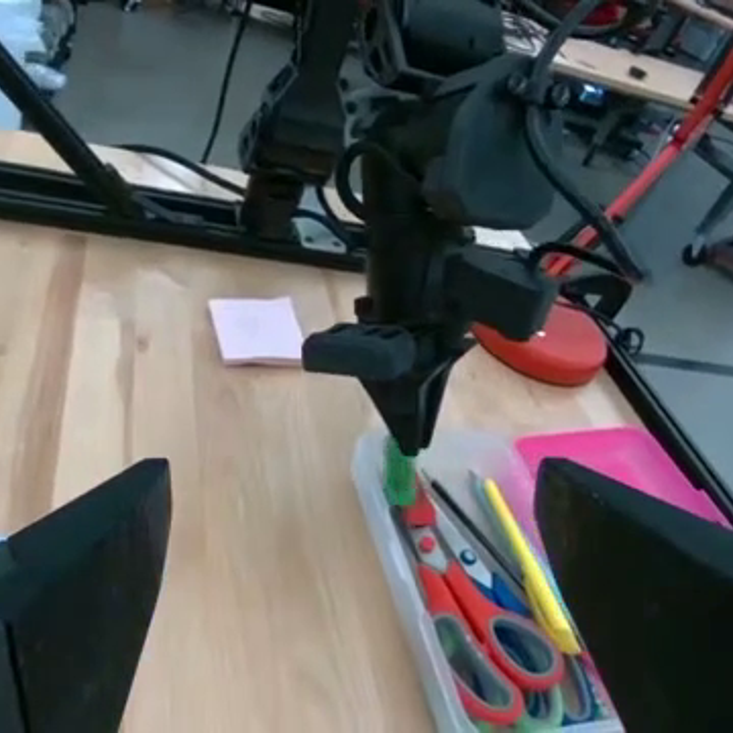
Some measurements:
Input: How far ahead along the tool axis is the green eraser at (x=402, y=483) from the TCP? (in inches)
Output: 11.6 in.
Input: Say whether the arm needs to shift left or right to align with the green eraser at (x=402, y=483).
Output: Right.
